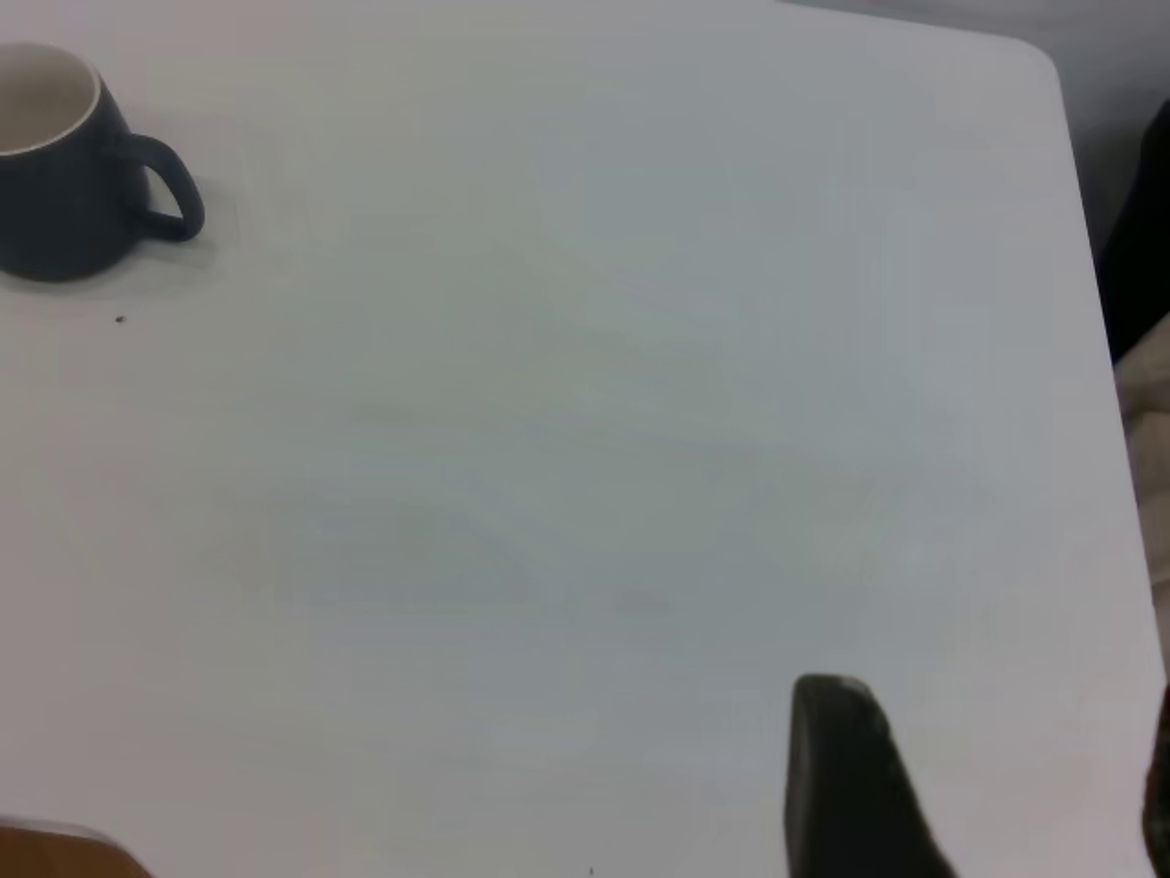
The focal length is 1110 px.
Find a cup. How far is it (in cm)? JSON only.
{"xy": [57, 203], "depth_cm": 51.2}
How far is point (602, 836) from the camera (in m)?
0.454
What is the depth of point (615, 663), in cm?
49.2
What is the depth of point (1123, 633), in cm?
52.4
